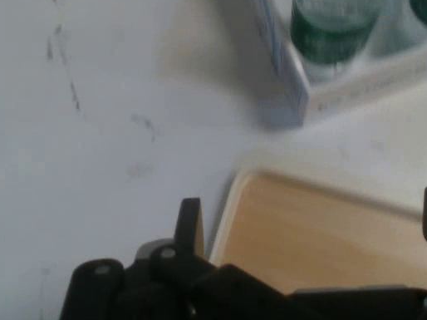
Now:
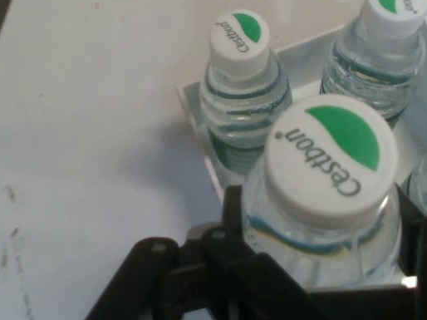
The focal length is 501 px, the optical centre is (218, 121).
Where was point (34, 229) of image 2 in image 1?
[76, 27]
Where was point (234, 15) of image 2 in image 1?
out of view
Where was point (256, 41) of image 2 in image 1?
out of view
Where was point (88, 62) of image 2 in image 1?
out of view
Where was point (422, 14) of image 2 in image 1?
out of view
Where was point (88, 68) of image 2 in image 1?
out of view
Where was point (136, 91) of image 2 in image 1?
out of view
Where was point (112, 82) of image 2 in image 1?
out of view
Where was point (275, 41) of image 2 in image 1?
out of view
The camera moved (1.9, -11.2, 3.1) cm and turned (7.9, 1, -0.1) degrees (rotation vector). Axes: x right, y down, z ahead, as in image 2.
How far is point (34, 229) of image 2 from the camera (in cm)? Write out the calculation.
Match in image 1: (76, 27)
Lens distortion: small
With the camera's turn undone = (76, 27) rotated by (-7.9, -1, 0.1) degrees = (69, 97)
Disparity in y = 97 - 229 = -132 px
Pixels from centre = 97 - 121 = -24 px
Depth = (focal length · move down - pixels from centre · move ahead) / disparity = (501 · (-11.2) - (-24) · 3.1) / (-132) = (-5611.2 - (-74.4)) / (-132) = -5536.8 / (-132) = 41.9 cm
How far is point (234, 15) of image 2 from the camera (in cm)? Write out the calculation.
Match in image 1: out of view, so can't triangulate
Depth by eye ≈ 26.7 cm
